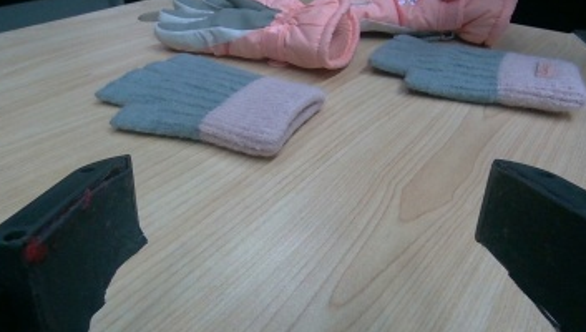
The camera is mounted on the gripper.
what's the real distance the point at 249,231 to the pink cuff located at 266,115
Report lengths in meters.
0.083 m
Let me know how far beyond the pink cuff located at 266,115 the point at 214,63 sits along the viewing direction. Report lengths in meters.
0.073 m
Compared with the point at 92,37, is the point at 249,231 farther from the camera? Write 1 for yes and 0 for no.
0
